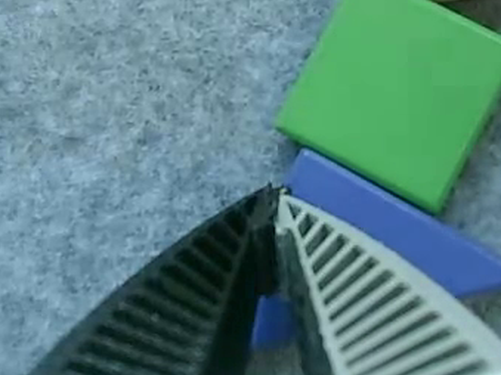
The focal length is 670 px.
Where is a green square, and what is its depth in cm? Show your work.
Position in the image: (404, 80)
Edge pixels: (317, 46), (481, 131)
Size in the image = sqrt((481 - 317)^2 + (131 - 46)^2) = 185 px
True size ≈ 3.5 cm
Depth = focal length * true size / size in the image = 670 * 3.5 / 185 = 12.7 cm
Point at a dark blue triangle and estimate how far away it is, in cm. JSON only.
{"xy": [458, 263], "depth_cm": 12.1}
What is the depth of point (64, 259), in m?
0.14
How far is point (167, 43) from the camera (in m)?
0.14
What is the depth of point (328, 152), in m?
0.13
